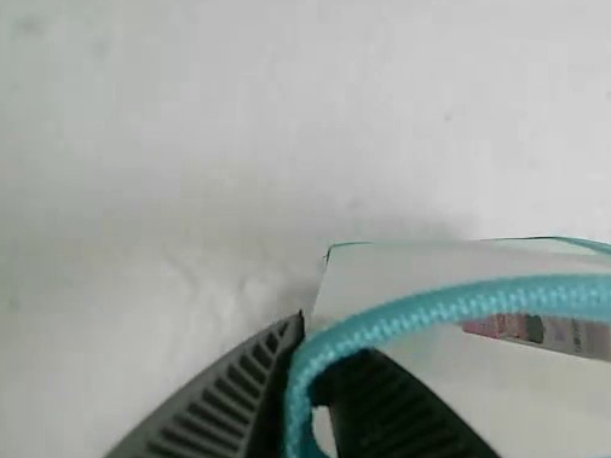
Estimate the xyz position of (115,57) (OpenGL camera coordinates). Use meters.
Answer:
(-0.127, 0.116, -0.374)

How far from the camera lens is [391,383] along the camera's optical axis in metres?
0.106

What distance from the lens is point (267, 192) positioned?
0.338 m

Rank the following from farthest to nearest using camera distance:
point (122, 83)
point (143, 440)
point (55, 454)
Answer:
point (122, 83)
point (55, 454)
point (143, 440)

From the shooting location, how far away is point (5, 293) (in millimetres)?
322

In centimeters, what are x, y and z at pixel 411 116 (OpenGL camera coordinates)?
(6.9, 7.3, -35.2)

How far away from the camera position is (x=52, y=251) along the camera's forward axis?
1.080 feet

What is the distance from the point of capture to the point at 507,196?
33.3 centimetres

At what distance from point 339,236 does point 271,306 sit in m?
0.058

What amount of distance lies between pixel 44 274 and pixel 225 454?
273mm

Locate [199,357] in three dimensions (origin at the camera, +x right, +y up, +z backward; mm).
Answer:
(-59, -71, -307)

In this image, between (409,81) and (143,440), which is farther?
(409,81)

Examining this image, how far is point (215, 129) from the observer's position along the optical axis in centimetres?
35.3

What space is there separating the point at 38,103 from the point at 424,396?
34.5cm

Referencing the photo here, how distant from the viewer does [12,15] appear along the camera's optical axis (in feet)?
1.279

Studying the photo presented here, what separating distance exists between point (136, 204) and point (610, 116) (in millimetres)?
308

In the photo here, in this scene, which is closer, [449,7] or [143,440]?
[143,440]

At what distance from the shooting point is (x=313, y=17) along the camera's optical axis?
38.1 cm

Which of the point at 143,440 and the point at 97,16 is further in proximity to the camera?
the point at 97,16

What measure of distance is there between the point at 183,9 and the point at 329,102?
0.127 m

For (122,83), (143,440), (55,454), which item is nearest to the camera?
(143,440)

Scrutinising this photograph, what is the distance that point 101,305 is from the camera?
318mm

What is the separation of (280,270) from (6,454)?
0.557ft
